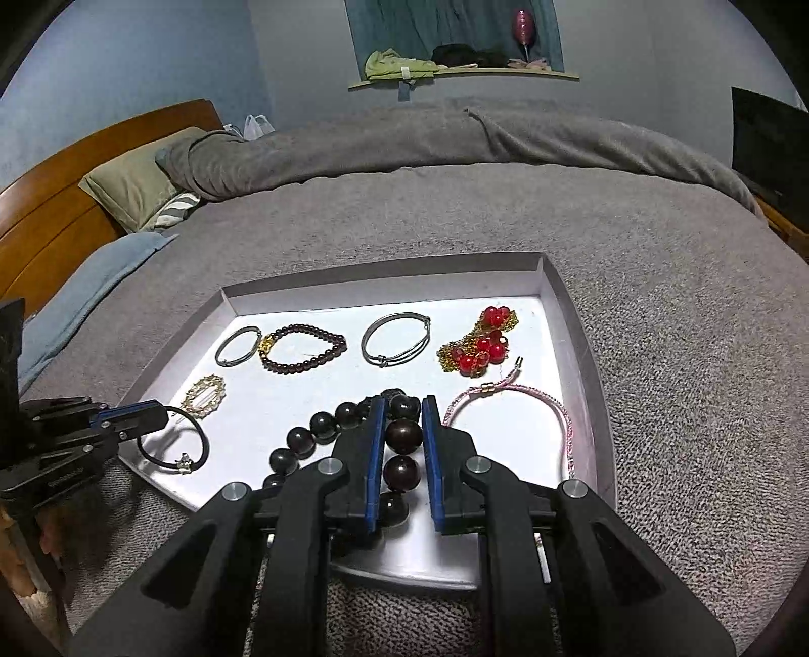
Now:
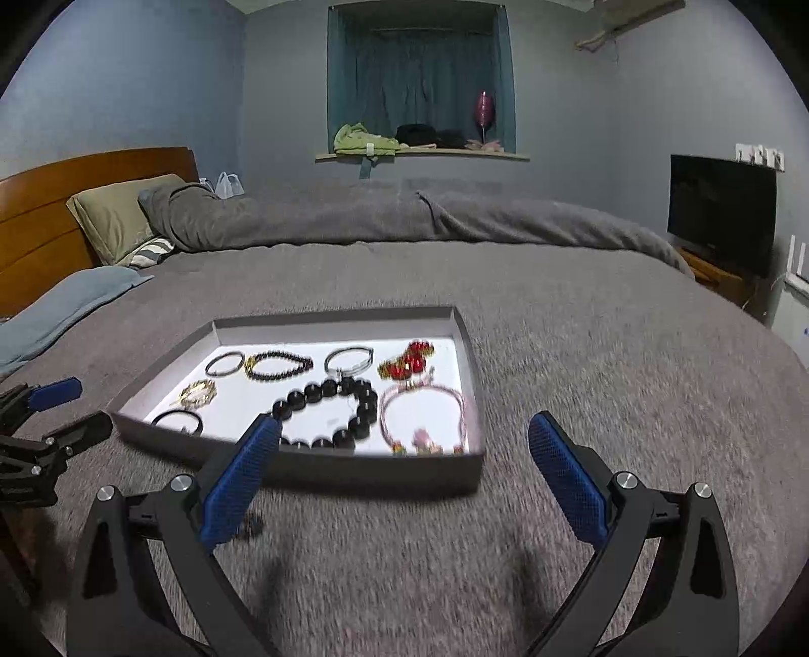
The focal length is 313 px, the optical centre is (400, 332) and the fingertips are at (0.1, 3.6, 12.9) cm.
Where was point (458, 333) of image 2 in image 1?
[552, 294]
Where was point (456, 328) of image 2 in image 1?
[546, 285]
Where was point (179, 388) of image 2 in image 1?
[186, 387]
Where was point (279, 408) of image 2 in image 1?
[297, 439]
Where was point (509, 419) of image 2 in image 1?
[628, 452]
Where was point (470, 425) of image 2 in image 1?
[581, 462]
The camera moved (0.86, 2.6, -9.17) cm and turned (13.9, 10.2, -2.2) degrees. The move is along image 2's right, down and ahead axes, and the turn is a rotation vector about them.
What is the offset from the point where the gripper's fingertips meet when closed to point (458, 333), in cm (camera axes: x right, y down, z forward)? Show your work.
Match in image 1: (552, 294)
Lens distortion: small
Without the rotation = (552, 294) rotated by (-13.9, -10.2, 2.2) degrees = (488, 375)
Parallax in y = 375 - 333 = 42 px
Pixels from centre = 375 - 332 = 43 px
Depth = (focal length * move down - pixels from centre * move ahead) / parallax = (313 * 2.6 - 43 * (-9.17)) / 42 = (813.8 - (-394.31)) / 42 = 1208.11 / 42 = 28.8 cm
Right of the camera: about 5.5 cm
Down from the camera: about 0.1 cm
Offset = (right, down, depth) - fingertips = (5.5, 0.1, 28.8) - (0.1, 3.6, 12.9) = (5.4, -3.5, 15.9) cm
Between the fingers? no
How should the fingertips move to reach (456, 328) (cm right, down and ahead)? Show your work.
Match in image 1: (546, 285)
Lens distortion: small
Without the rotation = (546, 285) rotated by (-13.9, -10.2, 2.2) degrees = (482, 366)
Parallax in y = 366 - 328 = 38 px
Pixels from centre = 366 - 332 = 34 px
Depth = (focal length * move down - pixels from centre * move ahead) / parallax = (313 * 2.6 - 34 * (-9.17)) / 38 = (813.8 - (-311.78)) / 38 = 1125.58 / 38 = 29.6 cm
Right of the camera = (x - centre x) * depth / focal length = (456 - 400) * 29.6 / 313 = 5.3 cm
Down from the camera = (y - centre y) * depth / focal length = (328 - 332) * 29.6 / 313 = -0.4 cm
Offset = (right, down, depth) - fingertips = (5.3, -0.4, 29.6) - (0.1, 3.6, 12.9) = (5.2, -4.0, 16.7) cm
Between the fingers? no
